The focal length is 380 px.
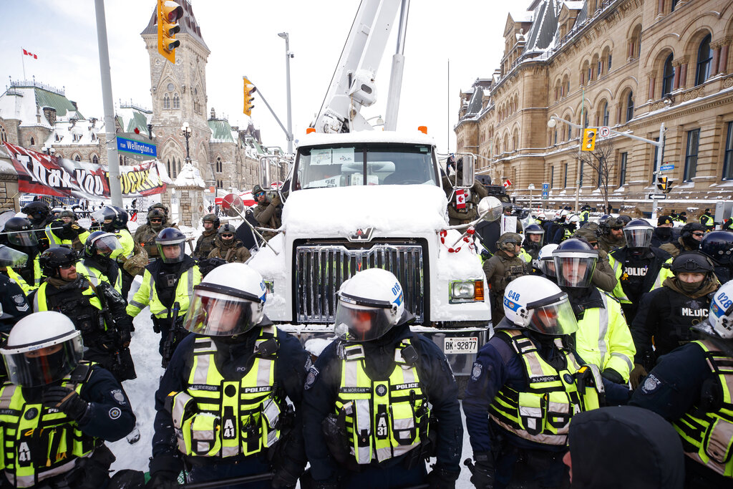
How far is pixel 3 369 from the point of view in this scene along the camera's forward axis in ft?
7.36

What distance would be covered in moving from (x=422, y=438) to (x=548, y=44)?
54429 mm

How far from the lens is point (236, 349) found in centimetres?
224

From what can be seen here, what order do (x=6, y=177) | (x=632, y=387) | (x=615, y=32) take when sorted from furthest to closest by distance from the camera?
(x=615, y=32) → (x=6, y=177) → (x=632, y=387)

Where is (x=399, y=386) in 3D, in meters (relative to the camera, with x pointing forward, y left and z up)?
(2.16, -0.19, -0.80)

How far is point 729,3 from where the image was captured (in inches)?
804

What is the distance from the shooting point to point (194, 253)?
7.38m

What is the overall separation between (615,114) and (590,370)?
37.8 meters

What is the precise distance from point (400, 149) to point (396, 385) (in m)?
4.14

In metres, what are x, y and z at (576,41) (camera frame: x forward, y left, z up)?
(37.72, -20.70, 19.96)

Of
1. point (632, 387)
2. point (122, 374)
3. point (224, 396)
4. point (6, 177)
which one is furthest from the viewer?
point (6, 177)

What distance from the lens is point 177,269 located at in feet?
14.3

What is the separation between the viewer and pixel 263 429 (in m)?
2.19

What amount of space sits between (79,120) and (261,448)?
86336 millimetres

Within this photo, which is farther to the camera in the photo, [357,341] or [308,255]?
[308,255]

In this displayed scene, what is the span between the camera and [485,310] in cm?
399

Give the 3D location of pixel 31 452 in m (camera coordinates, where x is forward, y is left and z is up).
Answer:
(2.01, 1.75, -1.09)

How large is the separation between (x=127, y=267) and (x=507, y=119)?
53.6 metres

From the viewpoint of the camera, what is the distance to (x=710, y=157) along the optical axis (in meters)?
21.7

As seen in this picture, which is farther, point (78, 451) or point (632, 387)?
point (632, 387)

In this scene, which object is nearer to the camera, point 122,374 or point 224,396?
point 224,396

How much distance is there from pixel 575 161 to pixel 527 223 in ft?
97.7

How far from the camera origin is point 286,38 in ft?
72.1
